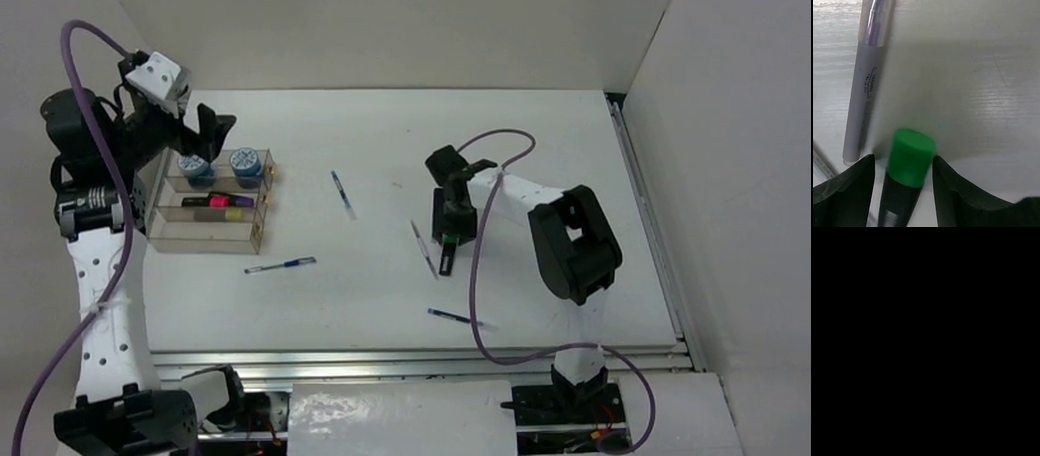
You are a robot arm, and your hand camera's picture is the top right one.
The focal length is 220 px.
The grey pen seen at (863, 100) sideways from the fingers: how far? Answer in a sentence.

The sideways correction needed to align the end effector with the grey pen seen at (863, 100) is 2.1 centimetres left.

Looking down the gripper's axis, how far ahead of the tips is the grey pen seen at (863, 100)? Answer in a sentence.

The approach depth from the fingertips to the grey pen seen at (863, 100) is about 0.9 centimetres.

